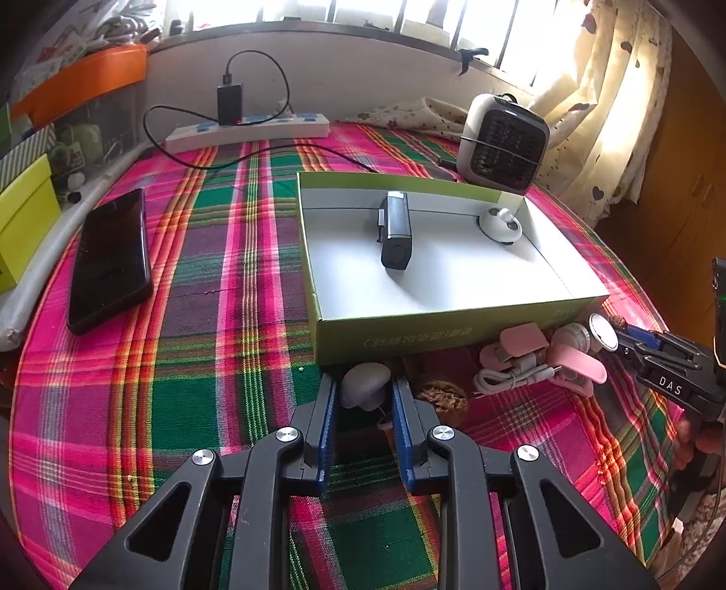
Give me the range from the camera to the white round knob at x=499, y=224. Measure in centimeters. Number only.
23.2
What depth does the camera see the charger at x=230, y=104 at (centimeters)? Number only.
29.1
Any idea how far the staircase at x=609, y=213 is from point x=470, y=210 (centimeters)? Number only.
Not in the image.
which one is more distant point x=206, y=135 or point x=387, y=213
point x=206, y=135
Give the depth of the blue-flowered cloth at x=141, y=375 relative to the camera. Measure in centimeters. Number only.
Not visible.
